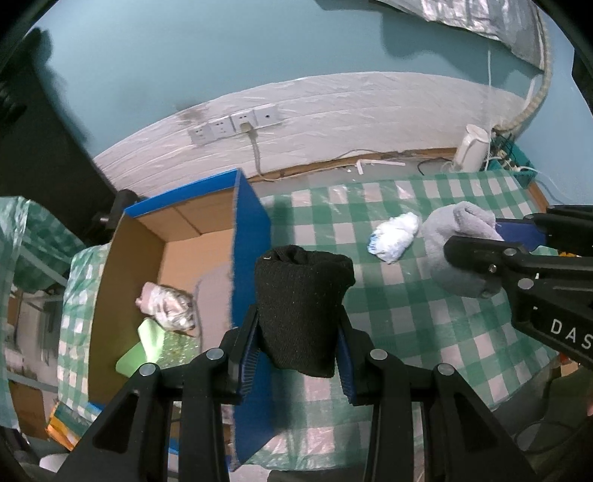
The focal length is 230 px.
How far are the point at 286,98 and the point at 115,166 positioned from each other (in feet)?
2.54

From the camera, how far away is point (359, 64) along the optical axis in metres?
0.58

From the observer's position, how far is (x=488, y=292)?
10.0cm

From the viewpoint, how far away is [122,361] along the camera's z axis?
0.733 feet

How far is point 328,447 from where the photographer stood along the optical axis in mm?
178

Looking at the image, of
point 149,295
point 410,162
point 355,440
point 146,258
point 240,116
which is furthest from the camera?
point 410,162

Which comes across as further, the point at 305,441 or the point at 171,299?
the point at 171,299

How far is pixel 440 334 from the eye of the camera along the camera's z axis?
9.63 inches

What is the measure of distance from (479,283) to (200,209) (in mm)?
331

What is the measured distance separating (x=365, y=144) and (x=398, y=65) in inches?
14.78

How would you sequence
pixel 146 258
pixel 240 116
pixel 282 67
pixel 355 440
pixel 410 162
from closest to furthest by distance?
pixel 355 440 < pixel 146 258 < pixel 282 67 < pixel 240 116 < pixel 410 162

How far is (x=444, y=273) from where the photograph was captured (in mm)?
130

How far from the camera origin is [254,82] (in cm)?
61.6

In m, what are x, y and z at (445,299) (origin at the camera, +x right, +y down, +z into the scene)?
(0.213, 0.080, 0.271)

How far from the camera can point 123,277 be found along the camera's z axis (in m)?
0.28

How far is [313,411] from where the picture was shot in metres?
0.21

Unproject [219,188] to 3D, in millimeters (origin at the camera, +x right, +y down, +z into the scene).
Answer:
(-96, -67, 275)

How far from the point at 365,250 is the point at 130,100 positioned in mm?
884

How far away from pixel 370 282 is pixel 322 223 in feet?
0.37

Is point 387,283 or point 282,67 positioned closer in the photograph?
point 387,283

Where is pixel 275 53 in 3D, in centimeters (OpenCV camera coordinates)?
(-6.4, -58.0, 53.8)

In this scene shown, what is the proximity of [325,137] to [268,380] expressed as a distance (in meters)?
0.84

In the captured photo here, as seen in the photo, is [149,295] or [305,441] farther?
[149,295]
